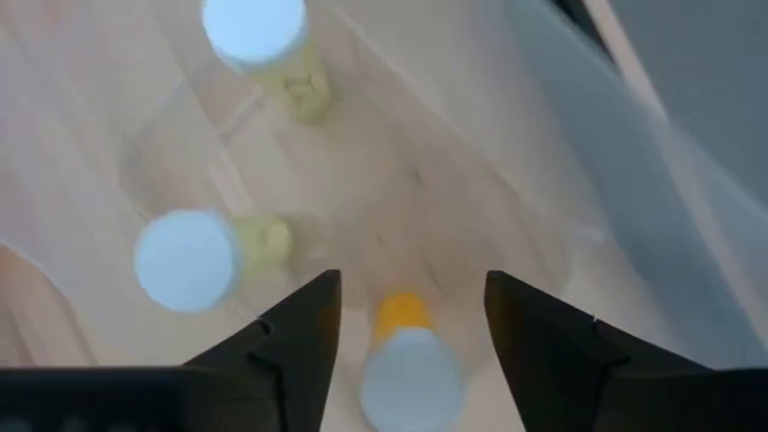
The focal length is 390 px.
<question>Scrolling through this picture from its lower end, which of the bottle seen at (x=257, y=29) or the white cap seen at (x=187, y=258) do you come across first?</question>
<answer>the white cap</answer>
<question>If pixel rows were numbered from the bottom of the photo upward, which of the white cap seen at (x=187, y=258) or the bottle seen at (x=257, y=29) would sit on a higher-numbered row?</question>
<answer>the bottle</answer>
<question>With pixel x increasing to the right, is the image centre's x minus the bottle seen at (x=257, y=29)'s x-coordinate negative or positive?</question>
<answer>positive</answer>
